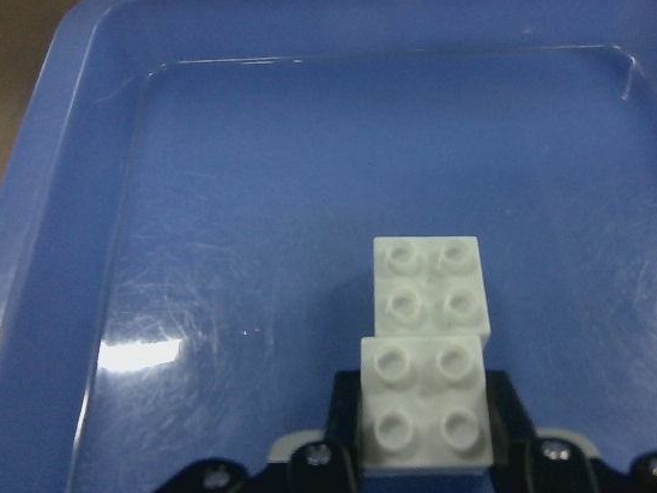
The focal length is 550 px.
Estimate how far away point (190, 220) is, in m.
0.194
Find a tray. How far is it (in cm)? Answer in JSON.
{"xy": [231, 126], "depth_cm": 22.1}
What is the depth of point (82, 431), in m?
0.151
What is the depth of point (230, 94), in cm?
23.2
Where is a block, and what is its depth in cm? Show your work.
Location: (429, 282)
Edges: (374, 291), (484, 291)
Apparent span = 484 - 374 = 110 px
Physical span ~ 3.1 cm
Distance from the camera = focal length * physical span / apparent span = 550 * 3.1 / 110 = 15.5 cm
